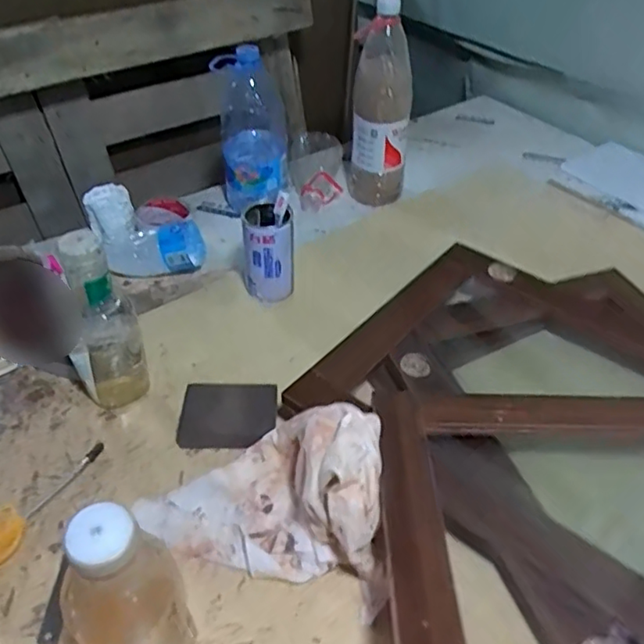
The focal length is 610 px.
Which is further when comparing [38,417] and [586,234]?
[586,234]

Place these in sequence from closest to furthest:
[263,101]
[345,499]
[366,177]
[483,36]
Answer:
[345,499] → [263,101] → [366,177] → [483,36]

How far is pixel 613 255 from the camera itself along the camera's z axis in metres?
0.91

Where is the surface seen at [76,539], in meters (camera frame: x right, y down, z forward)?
(-0.136, 0.121, 0.338)

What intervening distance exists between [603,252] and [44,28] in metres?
0.94

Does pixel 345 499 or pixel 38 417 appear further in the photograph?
pixel 38 417

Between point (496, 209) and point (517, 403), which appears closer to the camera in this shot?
point (517, 403)

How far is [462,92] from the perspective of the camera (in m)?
1.45

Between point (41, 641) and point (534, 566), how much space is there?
0.41m

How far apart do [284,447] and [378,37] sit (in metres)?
0.58

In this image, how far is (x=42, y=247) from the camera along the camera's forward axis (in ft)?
2.85

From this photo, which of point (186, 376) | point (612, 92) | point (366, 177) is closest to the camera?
point (186, 376)

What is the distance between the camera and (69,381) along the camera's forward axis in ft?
2.33

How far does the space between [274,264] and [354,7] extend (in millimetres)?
967

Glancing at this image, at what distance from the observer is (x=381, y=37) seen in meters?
0.84

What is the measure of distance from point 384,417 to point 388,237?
0.39m

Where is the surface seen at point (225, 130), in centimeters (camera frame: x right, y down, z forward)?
(-14.8, -29.3, 93.2)

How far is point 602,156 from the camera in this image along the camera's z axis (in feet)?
3.72

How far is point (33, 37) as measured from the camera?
960 millimetres

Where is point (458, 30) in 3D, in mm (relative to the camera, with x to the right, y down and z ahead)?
(312, -667, 1393)

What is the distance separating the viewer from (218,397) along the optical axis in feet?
2.18

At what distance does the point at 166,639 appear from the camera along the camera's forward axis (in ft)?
1.34

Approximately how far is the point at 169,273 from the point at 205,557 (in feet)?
1.43
